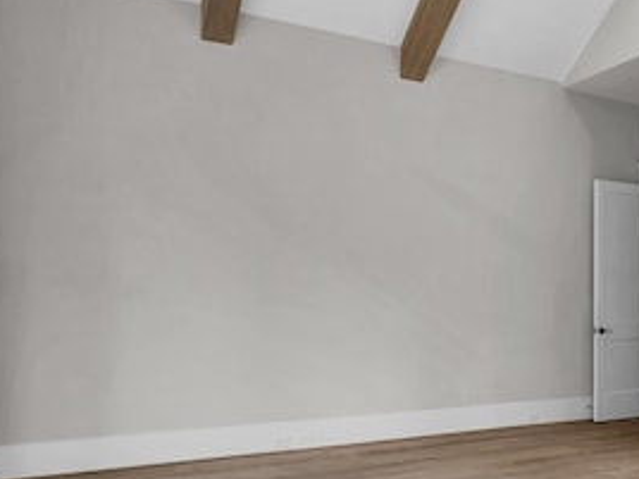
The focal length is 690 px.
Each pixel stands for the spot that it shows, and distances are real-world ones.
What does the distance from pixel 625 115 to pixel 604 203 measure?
40.1 inches

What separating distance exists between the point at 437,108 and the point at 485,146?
57 centimetres

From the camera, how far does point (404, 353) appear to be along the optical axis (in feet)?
18.4

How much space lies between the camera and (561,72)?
640 cm

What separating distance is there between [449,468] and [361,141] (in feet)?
8.61

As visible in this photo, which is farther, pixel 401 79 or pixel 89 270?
pixel 401 79

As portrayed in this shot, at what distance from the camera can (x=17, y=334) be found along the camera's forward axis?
14.8 ft

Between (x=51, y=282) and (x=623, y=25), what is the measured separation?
485 cm

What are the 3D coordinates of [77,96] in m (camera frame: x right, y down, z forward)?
(-1.58, -0.92, 4.82)

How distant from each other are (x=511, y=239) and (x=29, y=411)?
13.5 feet

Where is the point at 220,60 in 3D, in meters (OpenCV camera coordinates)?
(-0.69, -1.26, 5.21)

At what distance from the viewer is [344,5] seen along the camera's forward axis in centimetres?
546

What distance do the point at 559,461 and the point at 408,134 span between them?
2838 mm

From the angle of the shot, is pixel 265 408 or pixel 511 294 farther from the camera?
pixel 511 294

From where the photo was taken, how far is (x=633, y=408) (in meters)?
6.42

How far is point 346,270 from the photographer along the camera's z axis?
18.0ft

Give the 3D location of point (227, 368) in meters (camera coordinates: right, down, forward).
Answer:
(-0.65, 0.95, 5.01)

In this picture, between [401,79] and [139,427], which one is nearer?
[139,427]

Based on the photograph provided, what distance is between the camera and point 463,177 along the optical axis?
19.7 feet

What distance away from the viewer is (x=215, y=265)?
505cm

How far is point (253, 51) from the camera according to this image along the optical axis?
5317 mm
